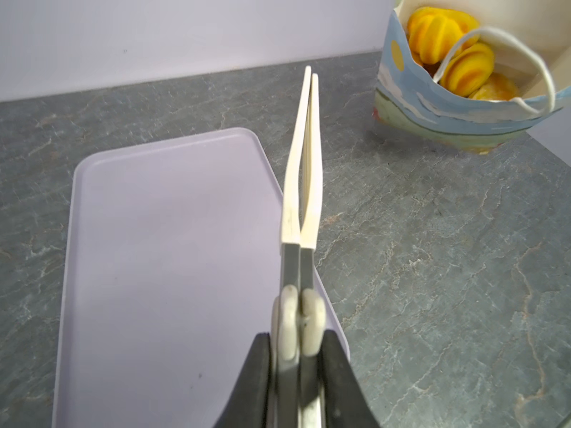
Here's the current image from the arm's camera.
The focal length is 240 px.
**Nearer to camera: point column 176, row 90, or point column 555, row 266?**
Point column 555, row 266.

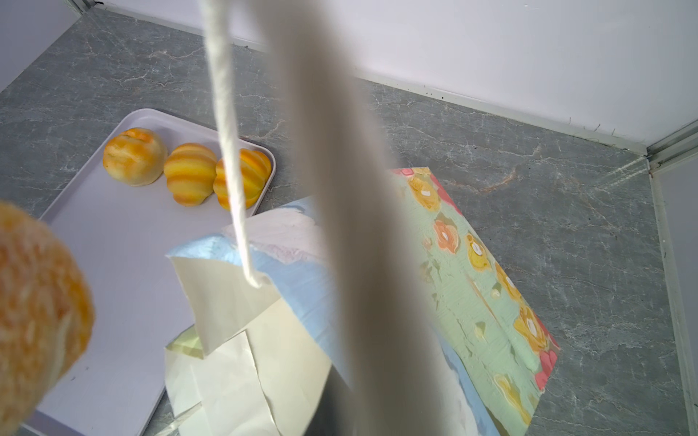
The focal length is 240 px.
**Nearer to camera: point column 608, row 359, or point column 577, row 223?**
Point column 608, row 359.

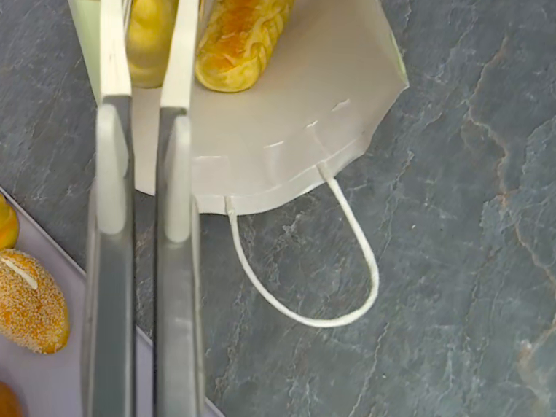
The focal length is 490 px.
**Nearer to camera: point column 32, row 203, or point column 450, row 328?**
Point column 450, row 328.

